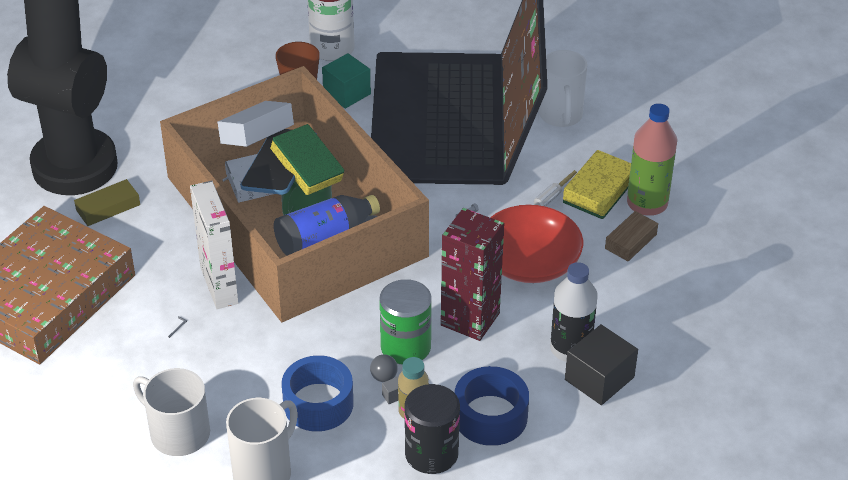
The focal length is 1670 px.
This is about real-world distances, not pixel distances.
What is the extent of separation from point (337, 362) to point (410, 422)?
0.619 ft

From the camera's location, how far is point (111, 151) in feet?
8.88

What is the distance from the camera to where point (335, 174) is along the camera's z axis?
8.398 feet

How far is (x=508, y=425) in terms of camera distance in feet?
7.55

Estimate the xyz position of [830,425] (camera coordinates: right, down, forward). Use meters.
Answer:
(0.572, 0.261, 2.351)

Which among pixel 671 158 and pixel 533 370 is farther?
pixel 671 158

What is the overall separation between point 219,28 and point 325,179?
0.57m

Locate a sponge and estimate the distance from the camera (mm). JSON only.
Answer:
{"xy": [598, 184], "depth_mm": 2661}

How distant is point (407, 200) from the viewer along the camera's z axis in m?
2.55

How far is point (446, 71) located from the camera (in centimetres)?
289.3

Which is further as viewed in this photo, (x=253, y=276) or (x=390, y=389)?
(x=253, y=276)

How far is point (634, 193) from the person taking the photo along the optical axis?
2639 mm

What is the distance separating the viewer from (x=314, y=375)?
7.838 feet

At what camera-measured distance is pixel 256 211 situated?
2.65 metres

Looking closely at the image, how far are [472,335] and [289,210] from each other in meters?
0.38

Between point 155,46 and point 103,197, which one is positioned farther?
point 155,46

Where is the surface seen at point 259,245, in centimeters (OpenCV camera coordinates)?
(-24.0, 0.8, 243.6)

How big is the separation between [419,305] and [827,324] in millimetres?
621
